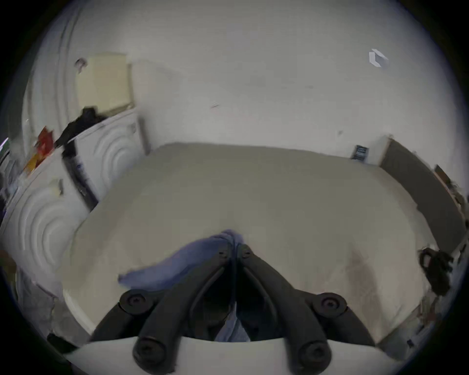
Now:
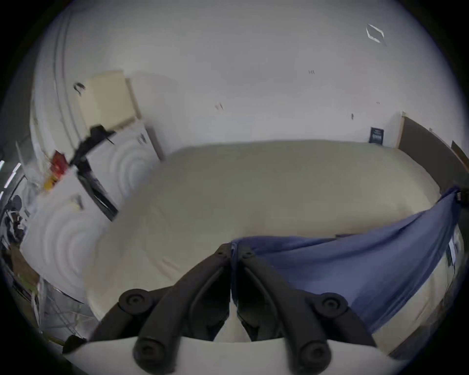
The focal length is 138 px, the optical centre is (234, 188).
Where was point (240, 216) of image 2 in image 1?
[226, 217]
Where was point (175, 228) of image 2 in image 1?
[159, 224]
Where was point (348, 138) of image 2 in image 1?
[334, 154]
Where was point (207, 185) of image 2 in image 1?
[195, 183]
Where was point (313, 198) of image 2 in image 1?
[297, 206]
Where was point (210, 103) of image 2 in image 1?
[206, 102]
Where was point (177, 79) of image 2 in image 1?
[177, 73]
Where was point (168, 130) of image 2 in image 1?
[159, 123]
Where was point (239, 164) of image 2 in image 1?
[227, 166]
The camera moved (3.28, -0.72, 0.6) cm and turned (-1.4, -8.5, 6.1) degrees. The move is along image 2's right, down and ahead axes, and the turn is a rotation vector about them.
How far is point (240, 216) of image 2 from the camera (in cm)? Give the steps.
Same point in image 1: (226, 217)
Lens distortion: small
Corrected for the turn = (226, 217) rotated by (1.4, 8.5, -6.1) degrees = (249, 213)
Parallax in x = 249 - 240 = 9 px, too small to triangulate
Depth by eye ≈ 44.7 cm
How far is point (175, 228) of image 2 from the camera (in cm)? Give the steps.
Same point in image 1: (159, 224)
Lens distortion: too large to triangulate
Depth by eye ≈ 45.5 cm
